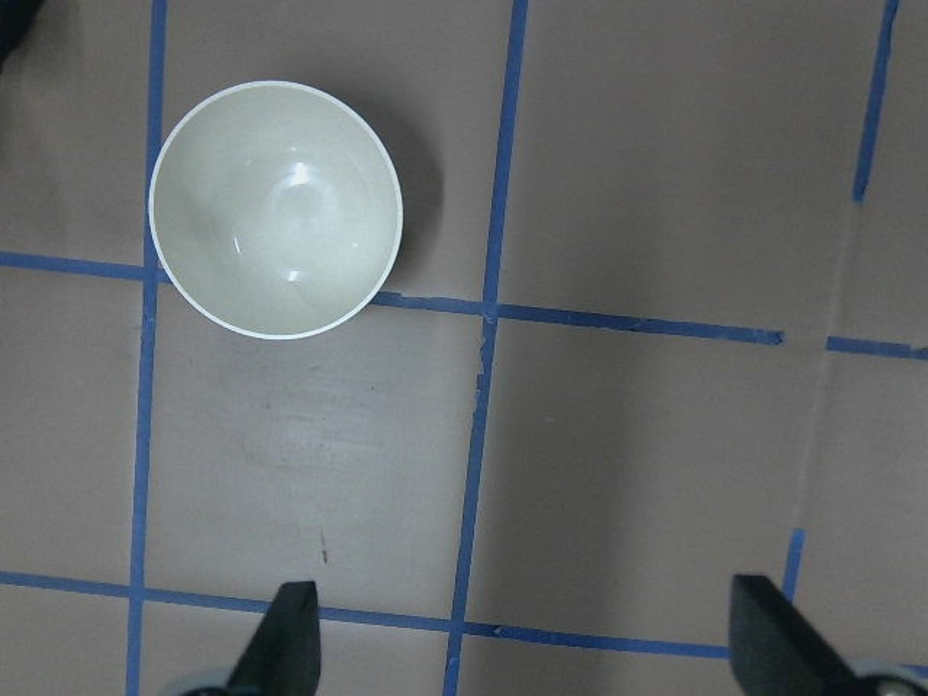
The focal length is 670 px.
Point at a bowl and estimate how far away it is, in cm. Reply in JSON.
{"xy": [276, 202], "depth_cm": 45.9}
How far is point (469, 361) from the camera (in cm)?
47.4
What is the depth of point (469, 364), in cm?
47.4
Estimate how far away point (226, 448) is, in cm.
48.4
